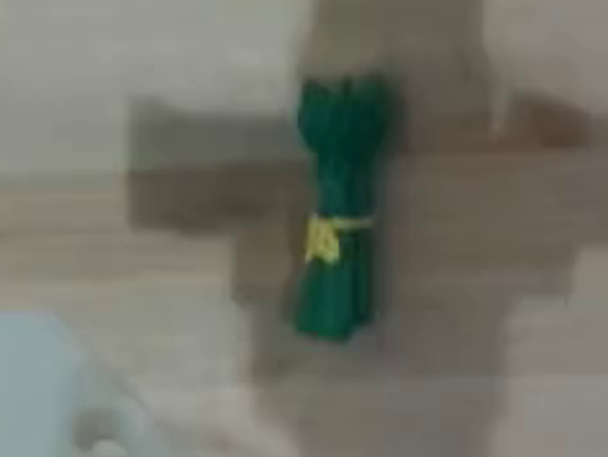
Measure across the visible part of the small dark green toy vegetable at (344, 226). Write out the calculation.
Real size ≈ 9.6 cm
Endpoints: (342, 340), (348, 76)
Size in pixels = √((348 - 342)² + (340 - 76)²) = 264 px
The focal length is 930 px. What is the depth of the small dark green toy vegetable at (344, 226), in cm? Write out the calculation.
Depth = focal length · real size / size in pixels = 930 · 9.6 / 264 = 33.8 cm
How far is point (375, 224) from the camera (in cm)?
35.9
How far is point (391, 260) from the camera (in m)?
0.36
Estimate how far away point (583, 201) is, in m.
0.35
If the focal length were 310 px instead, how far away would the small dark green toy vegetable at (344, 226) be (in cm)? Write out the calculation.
Depth = focal length · real size / size in pixels = 310 · 9.6 / 264 = 11.3 cm
